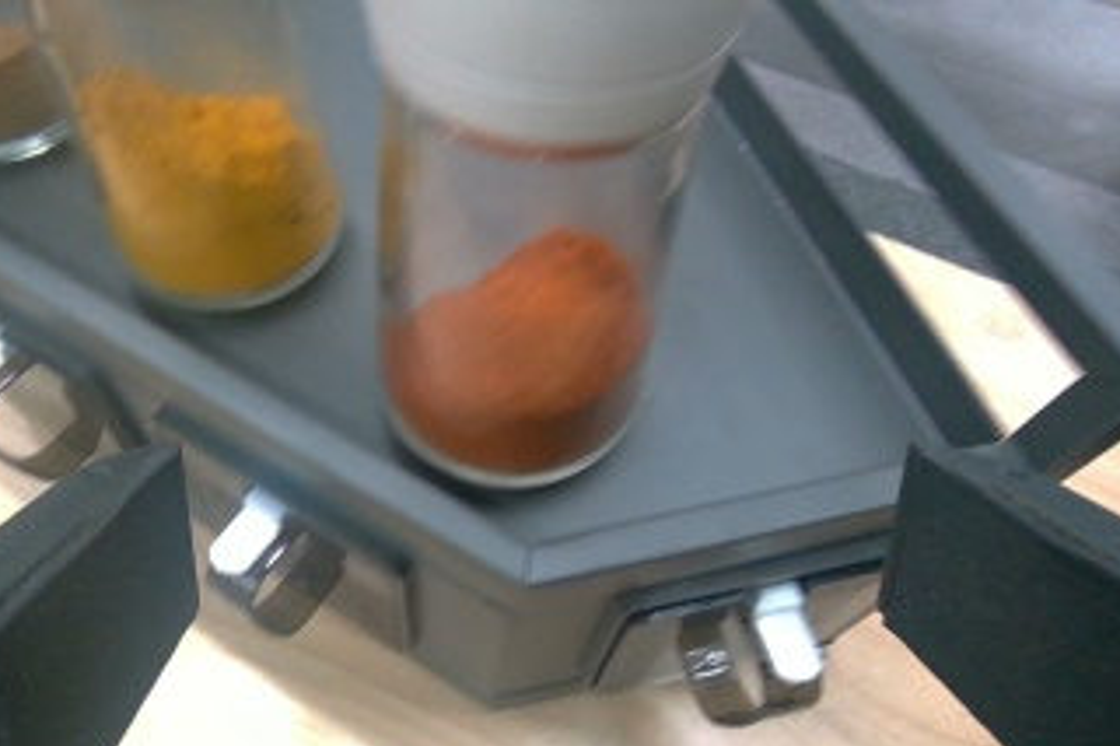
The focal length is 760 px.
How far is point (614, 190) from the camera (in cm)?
11.7
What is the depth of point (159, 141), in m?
0.16
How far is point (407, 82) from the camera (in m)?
0.11
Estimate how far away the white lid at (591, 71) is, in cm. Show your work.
Physical size ≈ 4.7 cm
Edge pixels: (383, 71), (715, 71)
Apparent size = 715 − 383 = 332 px
Depth = focal length × physical size / apparent size = 760 × 4.7 / 332 = 10.8 cm
